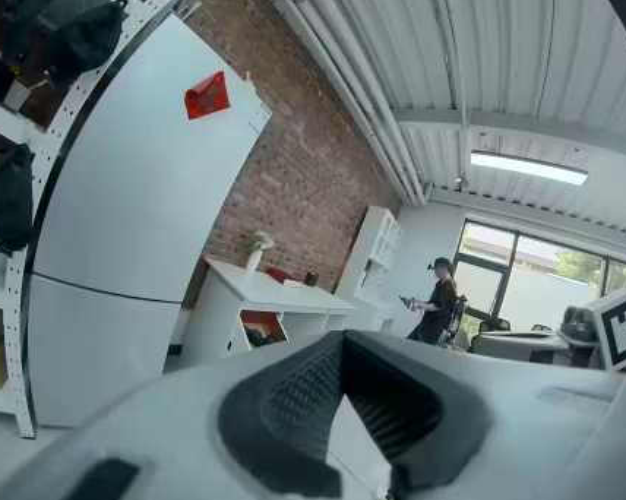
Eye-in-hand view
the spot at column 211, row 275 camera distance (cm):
138
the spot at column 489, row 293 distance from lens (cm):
303
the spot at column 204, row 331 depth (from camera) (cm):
129
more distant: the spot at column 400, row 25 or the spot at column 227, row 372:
spot at column 400, row 25
